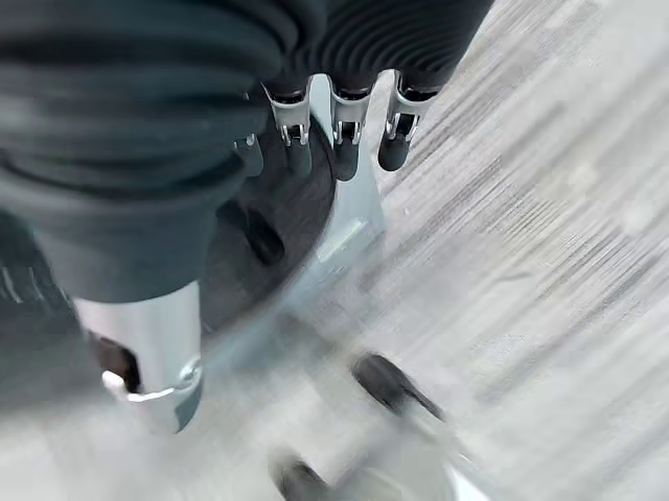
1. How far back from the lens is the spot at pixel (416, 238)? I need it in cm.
62.1
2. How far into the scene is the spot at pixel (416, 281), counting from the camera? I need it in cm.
60.7
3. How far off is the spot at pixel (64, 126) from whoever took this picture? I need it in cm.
4.1
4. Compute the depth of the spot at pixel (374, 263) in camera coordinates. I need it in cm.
62.7
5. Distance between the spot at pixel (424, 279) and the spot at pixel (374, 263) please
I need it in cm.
9.6
